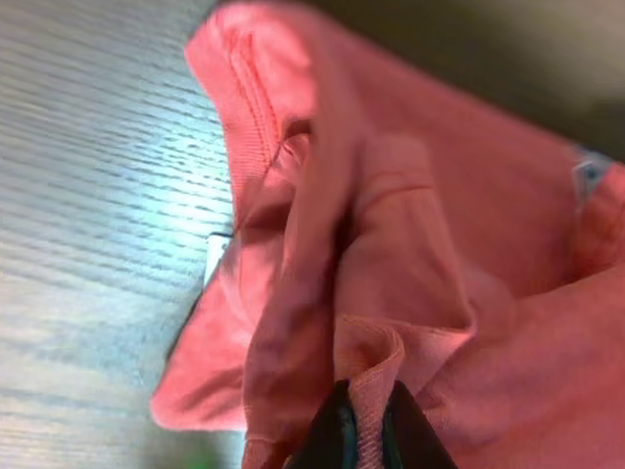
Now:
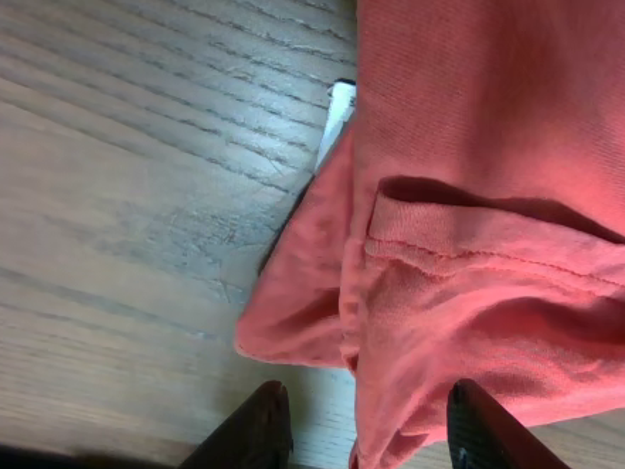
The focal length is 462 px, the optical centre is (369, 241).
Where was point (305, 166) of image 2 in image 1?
[193, 286]
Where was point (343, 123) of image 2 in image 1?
[218, 260]
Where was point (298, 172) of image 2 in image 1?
[189, 291]
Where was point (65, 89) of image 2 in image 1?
[13, 251]
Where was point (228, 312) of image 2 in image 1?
[146, 393]
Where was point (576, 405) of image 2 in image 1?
hidden
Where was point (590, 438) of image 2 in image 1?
hidden
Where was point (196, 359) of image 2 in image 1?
[122, 433]
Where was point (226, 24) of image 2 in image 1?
[128, 206]
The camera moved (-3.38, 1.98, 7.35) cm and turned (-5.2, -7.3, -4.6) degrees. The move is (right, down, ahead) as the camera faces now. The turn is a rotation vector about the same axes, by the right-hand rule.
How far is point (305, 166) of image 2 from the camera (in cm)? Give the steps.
In image 1: (193, 286)
Lens distortion: small
Without the rotation = (193, 286) rotated by (5.2, 7.3, 4.6) degrees = (257, 232)
Parallax in y = 232 - 166 = 66 px
Pixels from centre = 232 - 241 = -9 px
Depth = (focal length * move down - pixels from centre * move ahead) / parallax = (462 * 1.98 - (-9) * 7.35) / 66 = (914.76 - (-66.15)) / 66 = 980.91 / 66 = 14.9 cm
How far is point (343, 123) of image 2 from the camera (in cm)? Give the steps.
In image 1: (218, 260)
Lens distortion: small
Without the rotation = (218, 260) rotated by (5.2, 7.3, 4.6) degrees = (281, 209)
Parallax in y = 209 - 123 = 86 px
Pixels from centre = 209 - 241 = -32 px
Depth = (focal length * move down - pixels from centre * move ahead) / parallax = (462 * 1.98 - (-32) * 7.35) / 86 = (914.76 - (-235.2)) / 86 = 1149.96 / 86 = 13.4 cm
